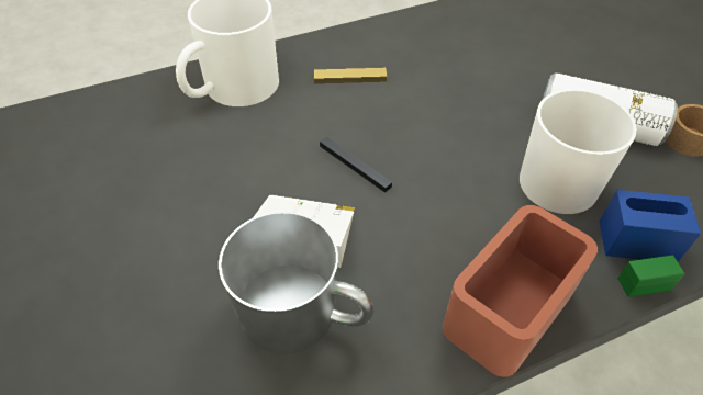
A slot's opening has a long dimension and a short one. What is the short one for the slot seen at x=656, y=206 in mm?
15 mm
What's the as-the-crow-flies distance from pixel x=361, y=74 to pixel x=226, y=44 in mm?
175 mm
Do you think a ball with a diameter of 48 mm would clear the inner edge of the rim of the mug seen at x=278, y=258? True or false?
true
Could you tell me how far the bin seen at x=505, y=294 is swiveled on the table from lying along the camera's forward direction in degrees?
41 deg
